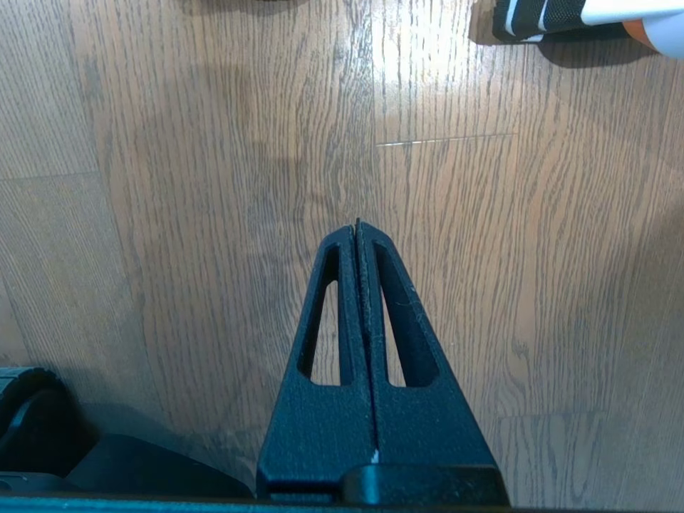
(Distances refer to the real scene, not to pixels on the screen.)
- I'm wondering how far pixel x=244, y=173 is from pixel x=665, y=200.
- 39.5 cm
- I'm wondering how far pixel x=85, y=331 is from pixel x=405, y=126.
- 38.1 cm
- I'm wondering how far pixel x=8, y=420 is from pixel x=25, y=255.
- 15.5 cm
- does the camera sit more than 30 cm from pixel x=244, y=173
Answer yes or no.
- yes
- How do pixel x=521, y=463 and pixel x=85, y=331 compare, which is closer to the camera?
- pixel x=85, y=331
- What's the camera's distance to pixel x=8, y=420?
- 39.7 cm
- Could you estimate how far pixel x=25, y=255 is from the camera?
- 42.6 cm
